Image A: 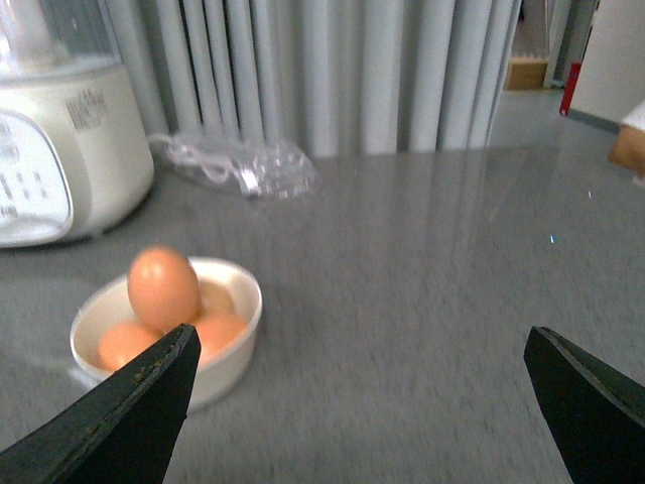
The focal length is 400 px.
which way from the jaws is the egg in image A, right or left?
left
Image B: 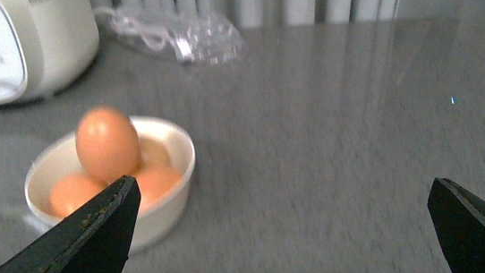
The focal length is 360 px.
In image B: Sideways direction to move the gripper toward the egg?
left
